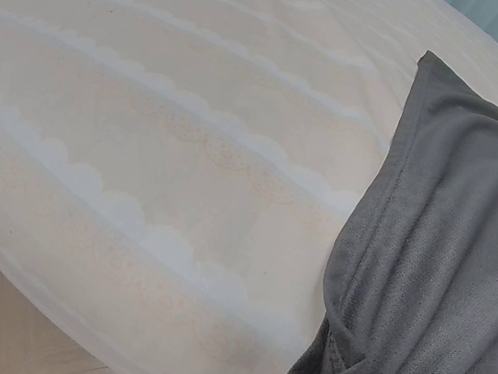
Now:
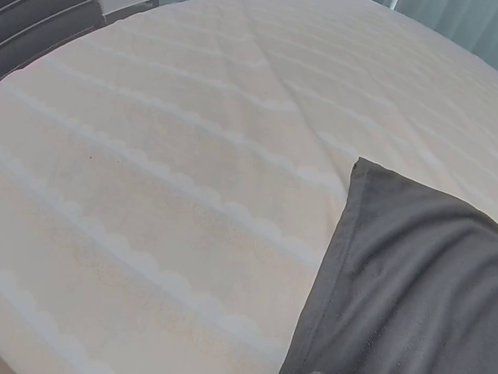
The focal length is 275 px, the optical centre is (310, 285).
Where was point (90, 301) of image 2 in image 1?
[87, 108]
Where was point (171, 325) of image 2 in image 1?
[181, 134]
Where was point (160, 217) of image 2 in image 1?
[182, 53]
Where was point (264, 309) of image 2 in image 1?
[291, 138]
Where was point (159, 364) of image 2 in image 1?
[158, 168]
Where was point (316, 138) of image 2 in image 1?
[344, 33]
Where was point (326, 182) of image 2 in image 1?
[358, 64]
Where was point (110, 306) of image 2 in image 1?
[110, 113]
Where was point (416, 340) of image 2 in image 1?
[451, 208]
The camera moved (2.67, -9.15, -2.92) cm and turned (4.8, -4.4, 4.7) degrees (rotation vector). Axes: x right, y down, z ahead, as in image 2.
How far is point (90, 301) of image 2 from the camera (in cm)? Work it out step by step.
Same point in image 1: (87, 108)
Lens distortion: too large to triangulate
Depth ≈ 16.0 cm
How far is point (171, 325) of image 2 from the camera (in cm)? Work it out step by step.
Same point in image 1: (181, 134)
Lens distortion: too large to triangulate
Depth ≈ 17.0 cm
